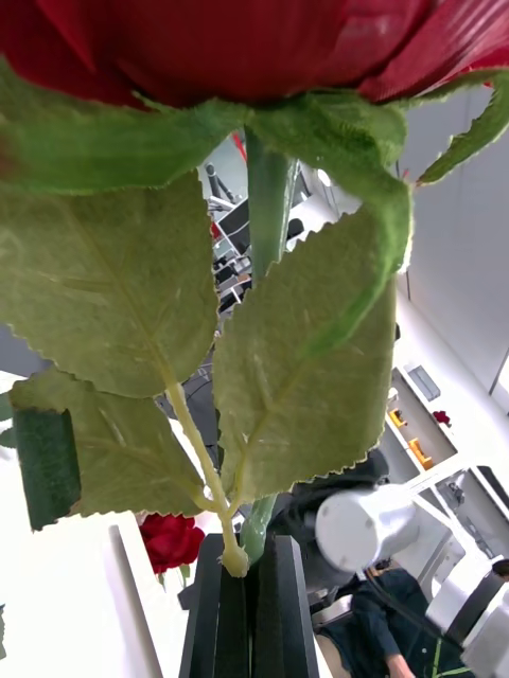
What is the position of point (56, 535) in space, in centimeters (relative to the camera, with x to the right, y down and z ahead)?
(-21.9, 22.0, 46.2)

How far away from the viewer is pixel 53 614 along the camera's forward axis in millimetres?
404

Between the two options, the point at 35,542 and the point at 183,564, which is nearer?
the point at 35,542

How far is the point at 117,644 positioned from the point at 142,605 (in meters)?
0.056

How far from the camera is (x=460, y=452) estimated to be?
490.8 cm

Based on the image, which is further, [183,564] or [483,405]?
[483,405]

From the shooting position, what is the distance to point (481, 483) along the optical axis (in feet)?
15.874

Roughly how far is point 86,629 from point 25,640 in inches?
2.94

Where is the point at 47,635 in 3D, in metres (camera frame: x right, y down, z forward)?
(-0.193, 0.279, 0.386)

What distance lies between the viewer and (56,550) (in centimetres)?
45.0

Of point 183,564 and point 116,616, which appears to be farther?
point 183,564

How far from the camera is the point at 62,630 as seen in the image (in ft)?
1.320

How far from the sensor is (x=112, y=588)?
492mm

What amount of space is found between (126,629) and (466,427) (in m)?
5.293

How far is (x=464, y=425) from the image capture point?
16.310 ft

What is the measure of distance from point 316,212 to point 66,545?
5.766 m

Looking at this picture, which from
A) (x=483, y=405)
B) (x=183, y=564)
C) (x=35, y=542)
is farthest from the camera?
(x=483, y=405)

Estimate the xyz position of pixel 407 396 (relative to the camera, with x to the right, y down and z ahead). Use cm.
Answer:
(189.9, 70.3, 507.7)

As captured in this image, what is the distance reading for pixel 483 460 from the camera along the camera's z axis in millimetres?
4867

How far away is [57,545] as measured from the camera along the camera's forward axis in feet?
1.491

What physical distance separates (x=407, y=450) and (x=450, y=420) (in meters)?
0.649

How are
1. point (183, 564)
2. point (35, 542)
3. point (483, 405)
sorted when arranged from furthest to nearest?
point (483, 405)
point (183, 564)
point (35, 542)

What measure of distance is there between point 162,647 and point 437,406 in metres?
5.139
